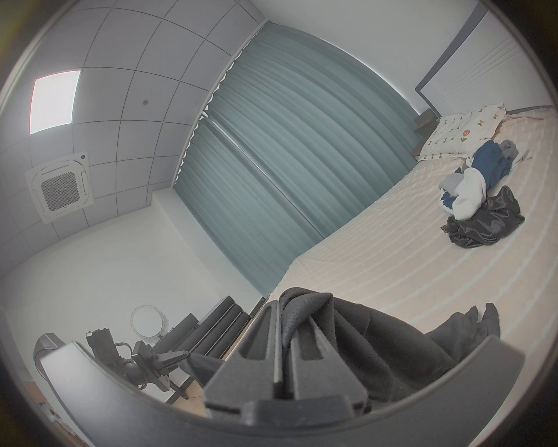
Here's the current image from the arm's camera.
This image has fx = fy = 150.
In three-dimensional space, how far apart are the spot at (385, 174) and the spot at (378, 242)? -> Best guess: 1059 millimetres.
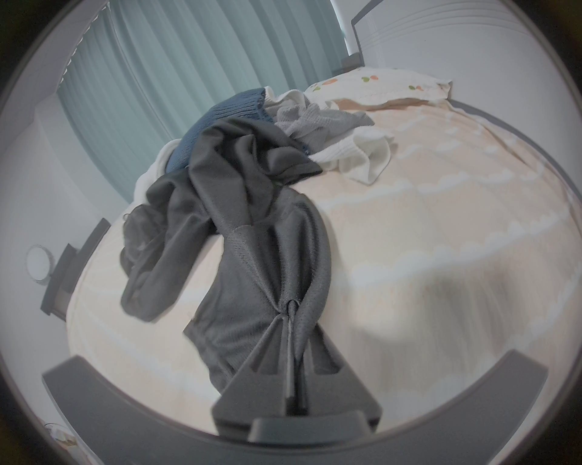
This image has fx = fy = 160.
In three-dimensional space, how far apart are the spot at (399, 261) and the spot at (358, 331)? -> Best guess: 51 millimetres.
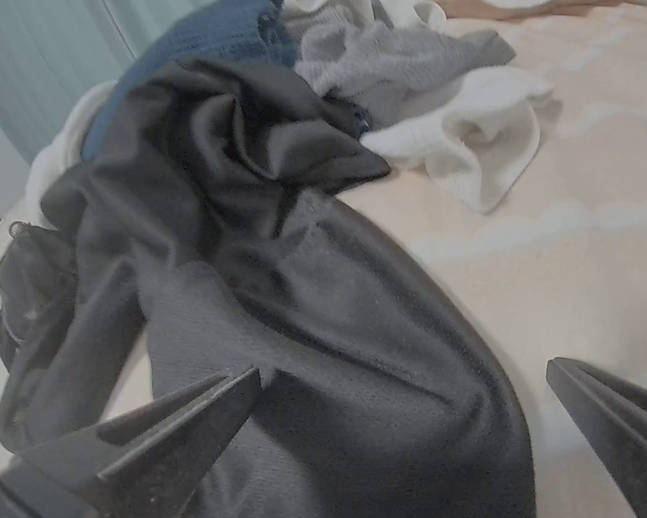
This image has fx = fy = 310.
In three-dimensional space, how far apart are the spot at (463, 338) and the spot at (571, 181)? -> Best guess: 95 millimetres.
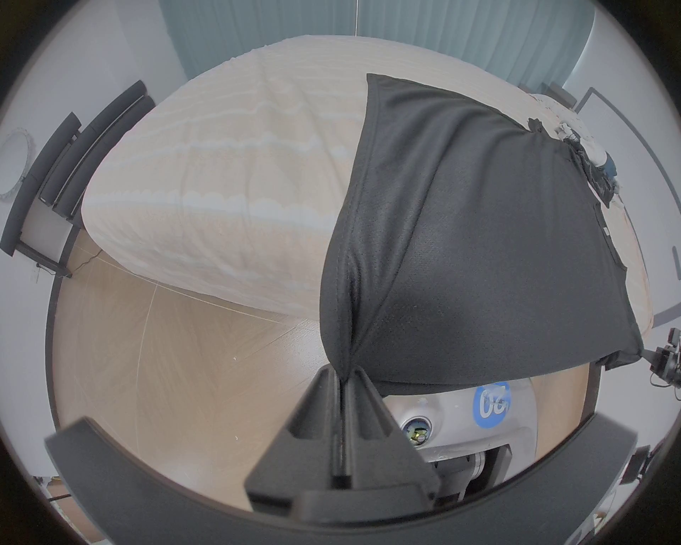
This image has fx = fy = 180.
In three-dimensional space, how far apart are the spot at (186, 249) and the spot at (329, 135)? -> Best guess: 183 millimetres.
